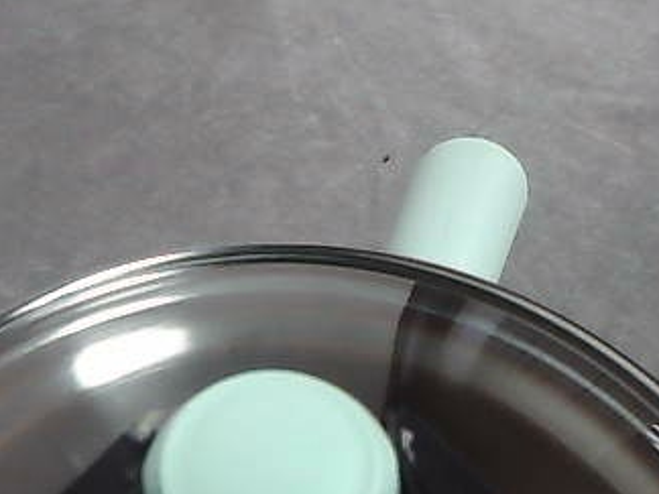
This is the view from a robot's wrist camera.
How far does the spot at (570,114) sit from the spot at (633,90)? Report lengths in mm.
Roughly 46 millimetres.
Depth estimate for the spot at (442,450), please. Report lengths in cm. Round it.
The depth is 11 centimetres.
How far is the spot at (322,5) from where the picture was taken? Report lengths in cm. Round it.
It's about 58 centimetres away.
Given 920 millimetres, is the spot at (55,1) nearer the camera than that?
Yes
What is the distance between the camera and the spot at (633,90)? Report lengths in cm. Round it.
Around 52 centimetres.
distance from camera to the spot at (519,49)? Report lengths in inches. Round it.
About 21 inches.
